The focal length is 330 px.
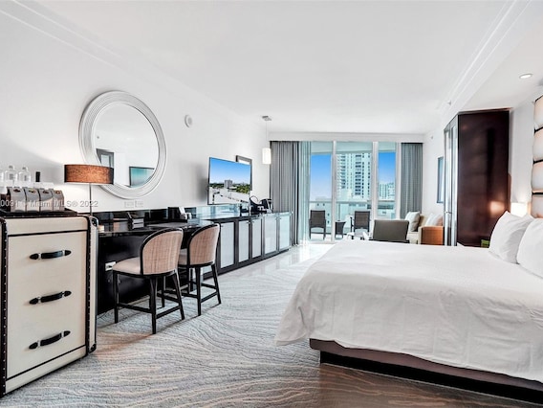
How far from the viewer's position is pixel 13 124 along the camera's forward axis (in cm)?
264

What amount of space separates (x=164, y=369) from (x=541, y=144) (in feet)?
12.3

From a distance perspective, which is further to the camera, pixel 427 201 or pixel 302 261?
pixel 427 201

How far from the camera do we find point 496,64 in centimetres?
285

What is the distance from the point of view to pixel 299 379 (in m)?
2.09

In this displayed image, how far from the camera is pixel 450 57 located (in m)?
3.40

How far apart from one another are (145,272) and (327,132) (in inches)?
225

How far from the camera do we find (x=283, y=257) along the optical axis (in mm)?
6289

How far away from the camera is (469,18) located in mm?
2667

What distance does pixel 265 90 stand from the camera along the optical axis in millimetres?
4653

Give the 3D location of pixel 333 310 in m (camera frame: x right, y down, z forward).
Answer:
(0.40, 0.69, 2.15)

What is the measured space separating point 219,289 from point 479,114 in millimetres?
3917

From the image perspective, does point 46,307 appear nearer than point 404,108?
Yes

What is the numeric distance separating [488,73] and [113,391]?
394cm

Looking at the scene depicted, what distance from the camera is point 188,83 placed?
441 cm

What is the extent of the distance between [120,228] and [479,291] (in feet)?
9.26

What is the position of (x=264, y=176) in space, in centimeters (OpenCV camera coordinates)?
(-16, -60, 739)

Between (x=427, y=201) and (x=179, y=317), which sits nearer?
(x=179, y=317)

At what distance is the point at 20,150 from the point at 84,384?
1.84 meters

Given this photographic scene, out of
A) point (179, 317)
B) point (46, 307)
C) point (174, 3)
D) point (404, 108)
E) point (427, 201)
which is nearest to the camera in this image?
point (46, 307)

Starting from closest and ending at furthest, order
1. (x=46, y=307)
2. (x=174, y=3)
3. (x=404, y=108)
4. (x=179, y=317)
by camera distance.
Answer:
(x=46, y=307) → (x=174, y=3) → (x=179, y=317) → (x=404, y=108)

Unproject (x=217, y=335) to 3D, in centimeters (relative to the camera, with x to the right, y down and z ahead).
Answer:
(-44, 108, 274)

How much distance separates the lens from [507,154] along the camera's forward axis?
408cm
